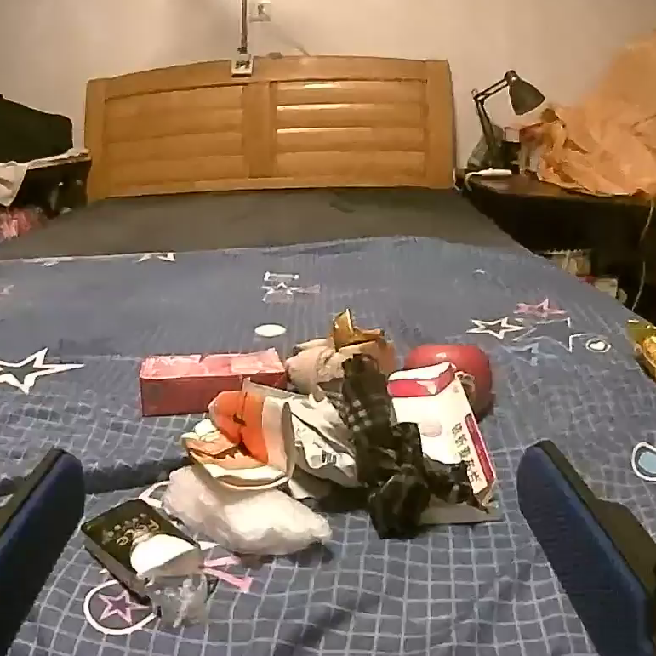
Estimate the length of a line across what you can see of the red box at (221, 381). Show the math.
Physical size ≈ 13.1 cm
Endpoints: (139, 386), (285, 378)
Apparent size = √((285 − 139)² + (386 − 378)²) = 146 px
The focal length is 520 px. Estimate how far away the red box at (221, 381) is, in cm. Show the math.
Depth = focal length × physical size / apparent size = 520 × 13.1 / 146 = 46.7 cm
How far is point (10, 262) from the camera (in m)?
1.131
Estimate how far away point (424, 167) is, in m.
1.958
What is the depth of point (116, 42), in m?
1.939
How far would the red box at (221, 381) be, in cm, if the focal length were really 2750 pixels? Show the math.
Depth = focal length × physical size / apparent size = 2750 × 13.1 / 146 = 246.7 cm
